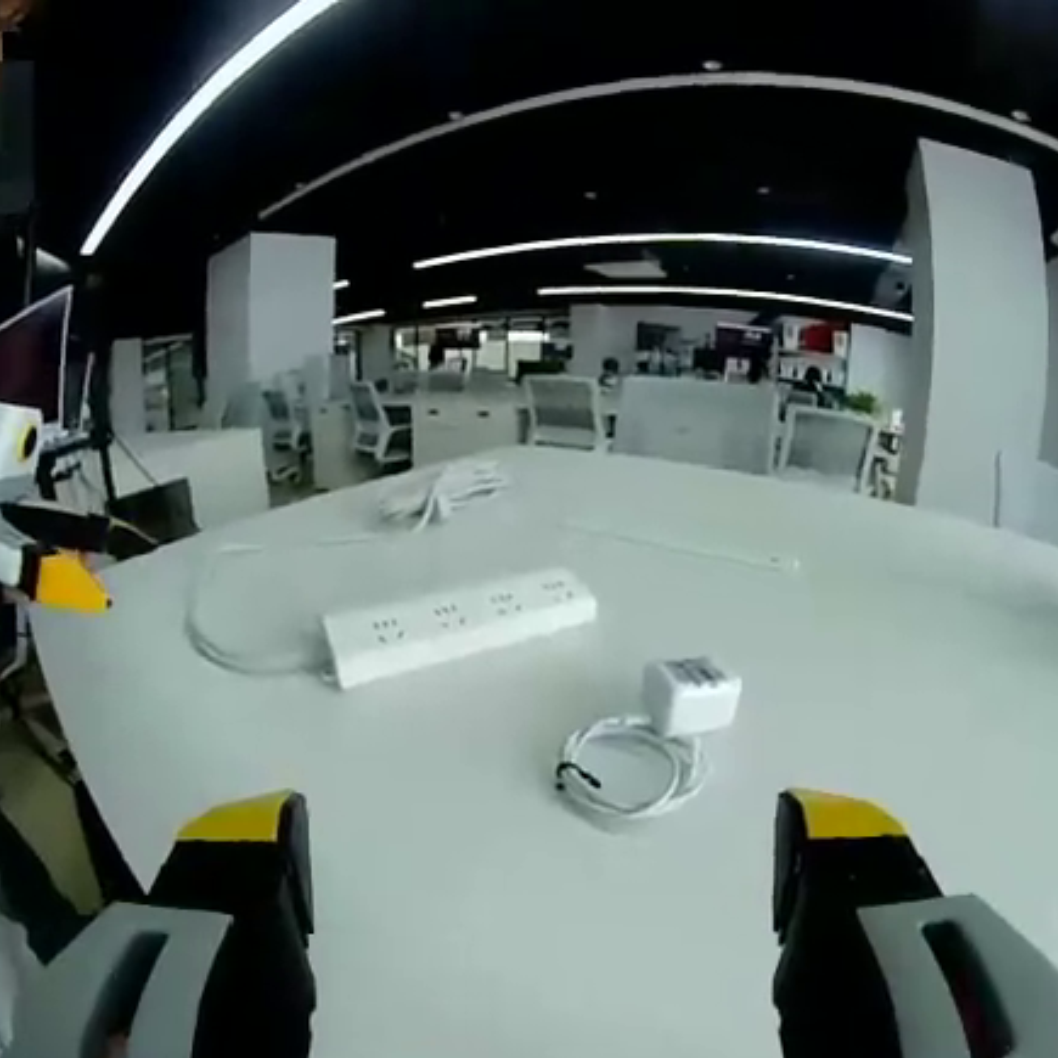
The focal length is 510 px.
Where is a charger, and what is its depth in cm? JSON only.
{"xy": [691, 694], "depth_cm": 26.2}
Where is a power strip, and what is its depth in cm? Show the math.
Position in the image: (458, 626)
Endpoints: (454, 591), (468, 656)
Span in the image = √((468 - 454)² + (656 - 591)²) = 66 px
Actual span ≈ 5.0 cm
Distance = focal length × actual span / span in the image = 510 × 5.0 / 66 = 38.6 cm
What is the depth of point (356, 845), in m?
0.204
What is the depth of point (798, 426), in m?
2.059
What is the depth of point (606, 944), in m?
0.162
